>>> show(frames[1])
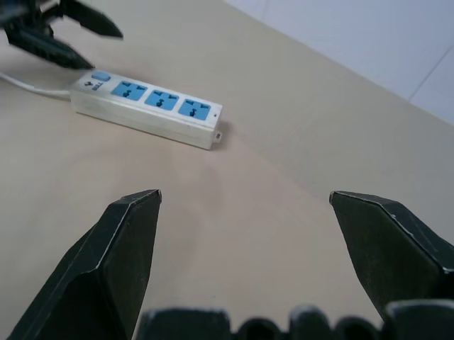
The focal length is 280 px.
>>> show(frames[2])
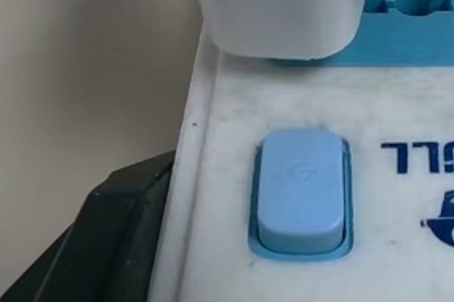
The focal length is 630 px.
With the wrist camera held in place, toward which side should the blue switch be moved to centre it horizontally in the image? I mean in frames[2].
left
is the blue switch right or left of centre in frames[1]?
left
